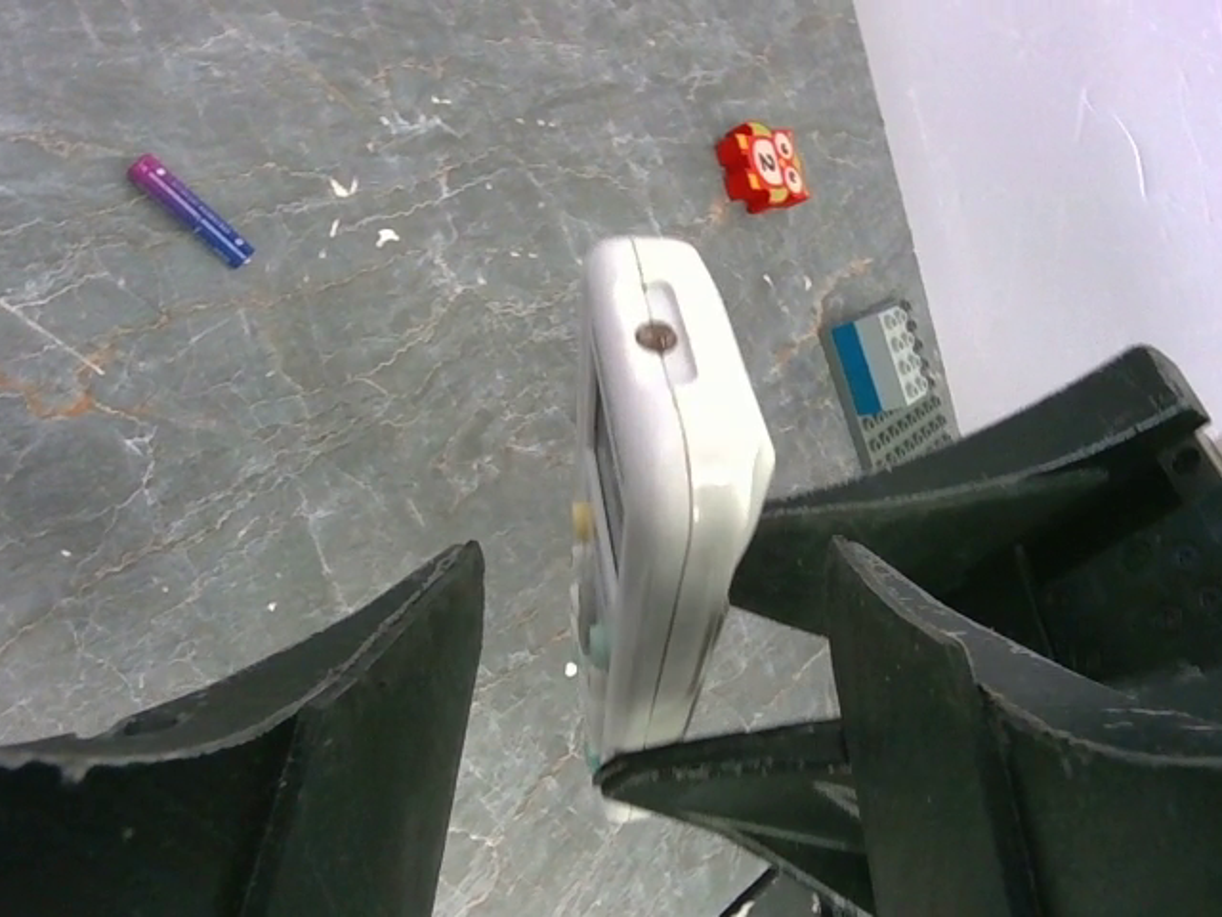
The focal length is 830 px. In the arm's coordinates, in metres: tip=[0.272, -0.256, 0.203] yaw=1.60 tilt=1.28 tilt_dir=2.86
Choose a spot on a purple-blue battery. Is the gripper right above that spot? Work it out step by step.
Purple-blue battery: pixel (149, 172)
Where the gripper would land: (259, 626)
Gap right in the picture ≈ -0.059 m
Gap up in the picture ≈ 0.145 m
Picture right, in the arm's axes = (cos(yaw), sin(yaw)) = (cos(1.60), sin(1.60)) = (-0.029, 1.000)
Picture up, in the arm's axes = (-sin(yaw), cos(yaw)) = (-1.000, -0.029)
Move = gap right × picture right + gap up × picture up = -0.059 × (-0.029, 1.000) + 0.145 × (-1.000, -0.029) = (-0.143, -0.063) m
New position = tip + move = (0.272, -0.256) + (-0.143, -0.063) = (0.129, -0.319) m
Distance to move = √((-0.143)² + (-0.063)²) = 0.156 m
Lined up (within 0.02 m)? 0.156 ≥ 0.02, so no
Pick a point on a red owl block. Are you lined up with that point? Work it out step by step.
Red owl block: pixel (757, 151)
Where the gripper would land: (259, 626)
Gap right in the picture ≈ 0.252 m
Gap up in the picture ≈ 0.305 m
Picture right, in the arm's axes = (cos(yaw), sin(yaw)) = (cos(1.60), sin(1.60)) = (-0.029, 1.000)
Picture up, in the arm's axes = (-sin(yaw), cos(yaw)) = (-1.000, -0.029)
Move = gap right × picture right + gap up × picture up = 0.252 × (-0.029, 1.000) + 0.305 × (-1.000, -0.029) = (-0.312, 0.243) m
New position = tip + move = (0.272, -0.256) + (-0.312, 0.243) = (-0.040, -0.013) m
Distance to move = √((-0.312)² + 0.243²) = 0.395 m
Lined up (within 0.02 m)? 0.395 ≥ 0.02, so no
